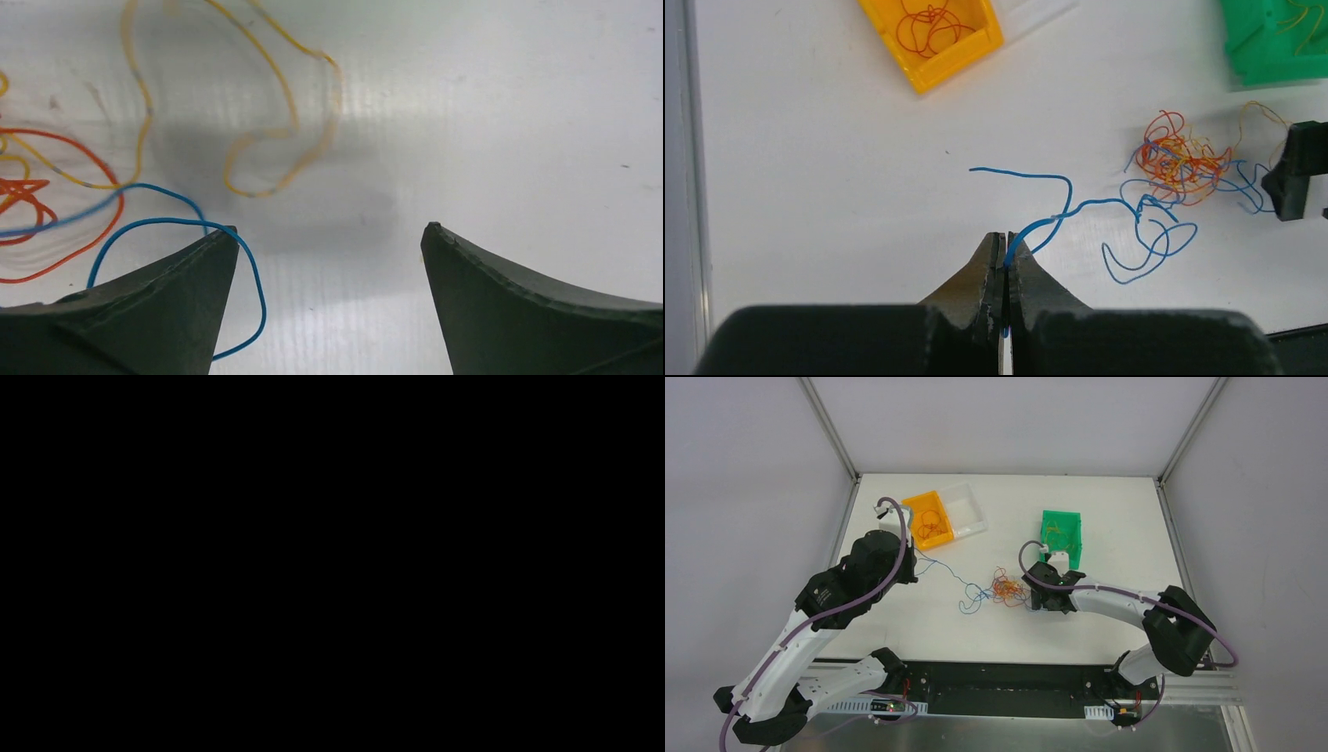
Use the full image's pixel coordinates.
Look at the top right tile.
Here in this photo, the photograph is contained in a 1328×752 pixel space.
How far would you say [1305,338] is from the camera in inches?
15.76

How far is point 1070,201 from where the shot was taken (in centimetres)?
44.2

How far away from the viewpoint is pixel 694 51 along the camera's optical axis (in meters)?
0.486

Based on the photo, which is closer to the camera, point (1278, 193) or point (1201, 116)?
point (1278, 193)

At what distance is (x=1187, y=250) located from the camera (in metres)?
0.424

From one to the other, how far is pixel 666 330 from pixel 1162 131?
63.1 centimetres

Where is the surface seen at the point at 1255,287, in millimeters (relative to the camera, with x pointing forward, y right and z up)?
(412, 306, -118)

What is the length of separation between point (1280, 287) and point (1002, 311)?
46.9 centimetres

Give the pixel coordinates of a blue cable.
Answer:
(1109, 200)

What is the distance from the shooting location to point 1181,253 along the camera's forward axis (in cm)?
42.4

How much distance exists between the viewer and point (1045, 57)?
0.473 metres

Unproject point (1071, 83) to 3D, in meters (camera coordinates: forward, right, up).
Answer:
(0.466, 0.096, 0.133)

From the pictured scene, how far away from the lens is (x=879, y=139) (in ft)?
1.531

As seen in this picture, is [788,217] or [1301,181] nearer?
[1301,181]

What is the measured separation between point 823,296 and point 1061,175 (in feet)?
1.056

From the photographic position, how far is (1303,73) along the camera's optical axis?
0.415 meters

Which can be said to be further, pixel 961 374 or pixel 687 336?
pixel 687 336

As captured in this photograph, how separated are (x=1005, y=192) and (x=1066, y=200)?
0.074 metres
